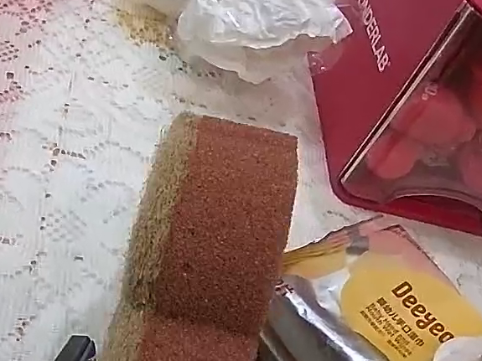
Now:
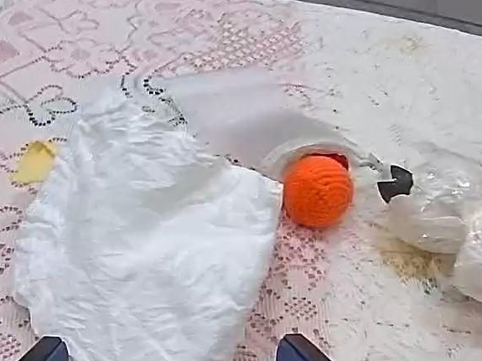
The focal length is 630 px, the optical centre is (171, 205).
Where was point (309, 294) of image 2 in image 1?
[15, 38]
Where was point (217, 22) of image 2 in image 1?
out of view
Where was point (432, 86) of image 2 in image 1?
out of view
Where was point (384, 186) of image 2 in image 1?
out of view
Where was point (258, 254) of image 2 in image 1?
out of view
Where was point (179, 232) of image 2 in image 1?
out of view
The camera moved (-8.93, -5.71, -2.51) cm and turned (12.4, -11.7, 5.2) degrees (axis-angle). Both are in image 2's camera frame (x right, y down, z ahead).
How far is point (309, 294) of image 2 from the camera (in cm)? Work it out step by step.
Same point in image 1: (15, 38)
Lens distortion: too large to triangulate
Depth by eye ≈ 32.2 cm
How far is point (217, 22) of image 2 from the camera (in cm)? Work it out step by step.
Same point in image 1: out of view, so can't triangulate
Depth by eye ≈ 56.2 cm
